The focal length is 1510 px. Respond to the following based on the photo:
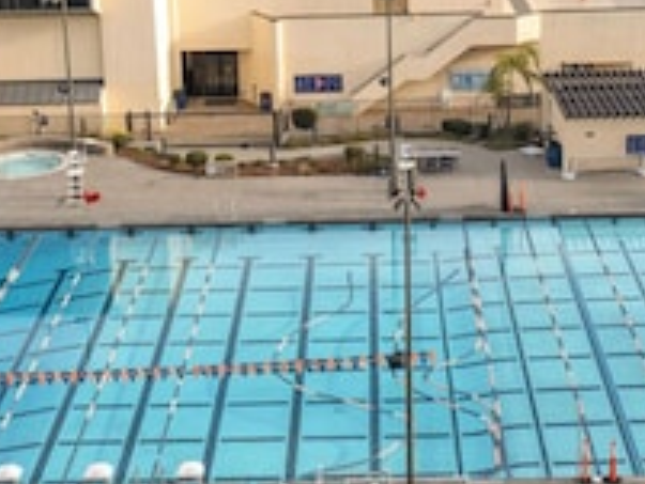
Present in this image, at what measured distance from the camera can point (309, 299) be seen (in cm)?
3522

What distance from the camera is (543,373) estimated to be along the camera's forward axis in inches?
1218

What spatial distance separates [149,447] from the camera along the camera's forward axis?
28.7m

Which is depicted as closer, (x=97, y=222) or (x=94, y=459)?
(x=94, y=459)

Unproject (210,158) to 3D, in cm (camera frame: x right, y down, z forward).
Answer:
(-327, -245, 4425)

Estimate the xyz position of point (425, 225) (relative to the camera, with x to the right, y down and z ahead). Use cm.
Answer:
(266, -42, 3916)

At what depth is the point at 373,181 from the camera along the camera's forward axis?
140 feet

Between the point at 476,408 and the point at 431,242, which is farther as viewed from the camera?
the point at 431,242

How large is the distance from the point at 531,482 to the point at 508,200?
1522cm

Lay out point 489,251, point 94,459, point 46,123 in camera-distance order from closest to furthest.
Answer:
point 94,459, point 489,251, point 46,123

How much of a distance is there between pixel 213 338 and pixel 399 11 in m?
19.5

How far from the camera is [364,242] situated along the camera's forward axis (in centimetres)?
3882

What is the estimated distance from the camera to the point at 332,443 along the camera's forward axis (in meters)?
28.4

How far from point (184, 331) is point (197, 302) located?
1750mm

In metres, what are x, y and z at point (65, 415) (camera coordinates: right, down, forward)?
(-5.02, 3.37, 30.12)

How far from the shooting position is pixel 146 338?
33448 millimetres

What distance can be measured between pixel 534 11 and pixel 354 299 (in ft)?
59.3

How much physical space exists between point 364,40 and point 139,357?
1960cm

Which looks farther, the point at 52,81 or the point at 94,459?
the point at 52,81

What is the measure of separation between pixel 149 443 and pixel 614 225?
51.5 ft

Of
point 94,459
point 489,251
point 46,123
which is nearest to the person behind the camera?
point 94,459

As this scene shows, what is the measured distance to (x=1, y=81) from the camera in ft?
157

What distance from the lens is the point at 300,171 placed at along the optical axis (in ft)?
143
